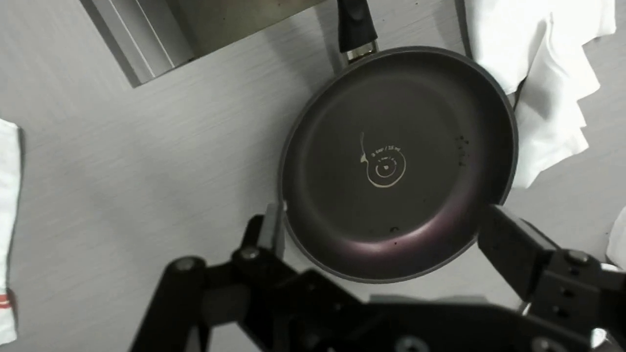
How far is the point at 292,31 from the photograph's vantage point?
0.433 meters

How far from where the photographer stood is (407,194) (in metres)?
0.523

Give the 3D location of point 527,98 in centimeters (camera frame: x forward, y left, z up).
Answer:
(49.3, -29.4, 10.9)

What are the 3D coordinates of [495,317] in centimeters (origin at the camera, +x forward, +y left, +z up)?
(9.2, -4.7, -3.6)

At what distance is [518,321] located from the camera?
3.50 inches

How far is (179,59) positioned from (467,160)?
0.407 metres

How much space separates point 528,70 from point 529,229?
426 mm

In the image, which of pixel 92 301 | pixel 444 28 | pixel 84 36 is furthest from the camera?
pixel 92 301

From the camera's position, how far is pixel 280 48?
1.433 ft

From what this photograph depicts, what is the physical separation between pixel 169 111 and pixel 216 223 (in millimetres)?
164

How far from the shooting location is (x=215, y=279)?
10.7 cm

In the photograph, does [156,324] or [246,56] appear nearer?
[156,324]

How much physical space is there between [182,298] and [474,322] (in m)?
0.074

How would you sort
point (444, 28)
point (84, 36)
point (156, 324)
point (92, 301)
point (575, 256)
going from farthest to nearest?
point (92, 301)
point (444, 28)
point (84, 36)
point (575, 256)
point (156, 324)

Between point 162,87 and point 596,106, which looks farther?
point 596,106

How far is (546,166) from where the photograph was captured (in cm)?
54.3

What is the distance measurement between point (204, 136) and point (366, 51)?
0.226 meters

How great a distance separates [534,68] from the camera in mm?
466

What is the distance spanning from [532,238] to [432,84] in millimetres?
371

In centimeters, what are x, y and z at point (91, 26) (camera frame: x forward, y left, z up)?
(39.8, 24.6, 16.8)

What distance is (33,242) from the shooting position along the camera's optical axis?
0.475 meters

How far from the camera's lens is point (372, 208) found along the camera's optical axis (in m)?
0.522

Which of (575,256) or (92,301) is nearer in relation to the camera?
(575,256)
